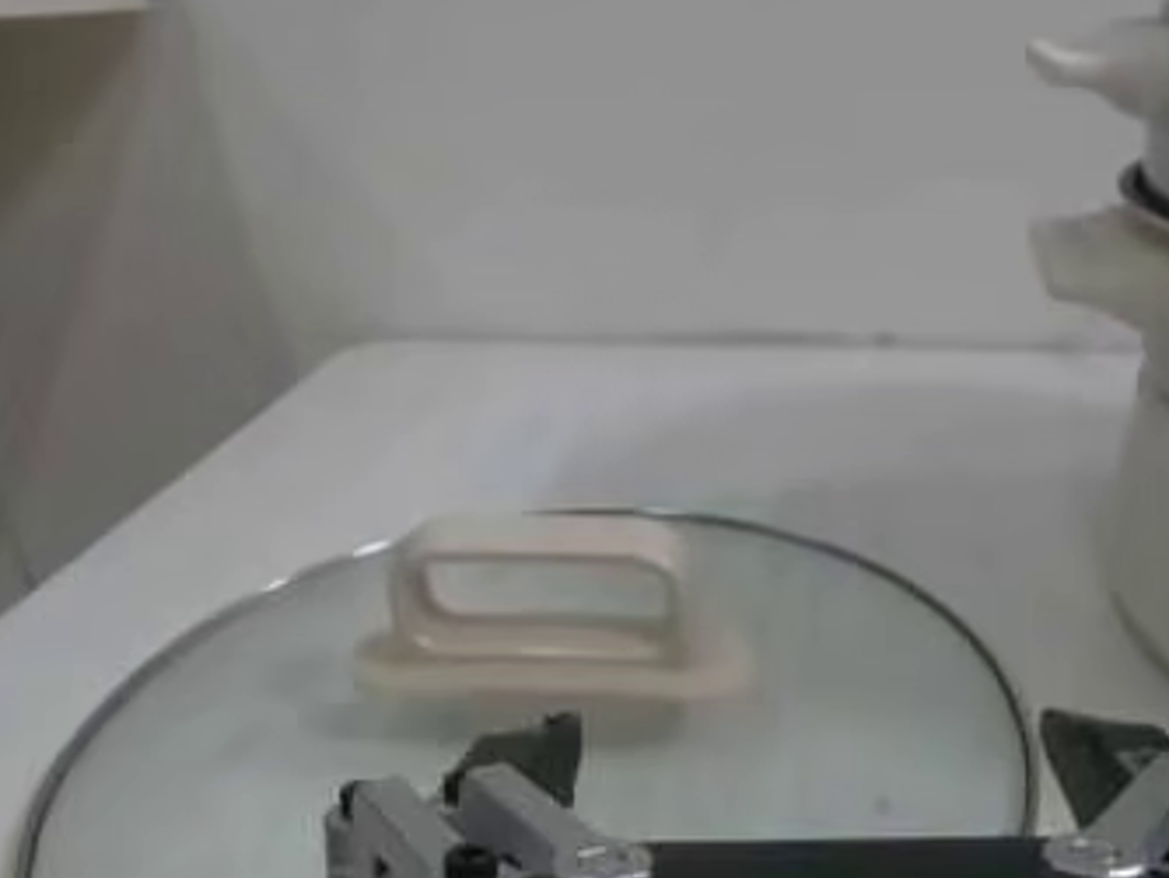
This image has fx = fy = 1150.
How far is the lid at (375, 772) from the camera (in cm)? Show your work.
Physical size ≈ 28.8 cm
Edges: (18, 868), (955, 617)
Size in pixels = √((955 - 18)² + (868 - 617)²) = 970 px
Distance = focal length × physical size / size in pixels = 1150 × 28.8 / 970 = 34.1 cm
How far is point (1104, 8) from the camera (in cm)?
61.5
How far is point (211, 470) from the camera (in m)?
0.533
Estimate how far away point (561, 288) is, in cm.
70.0
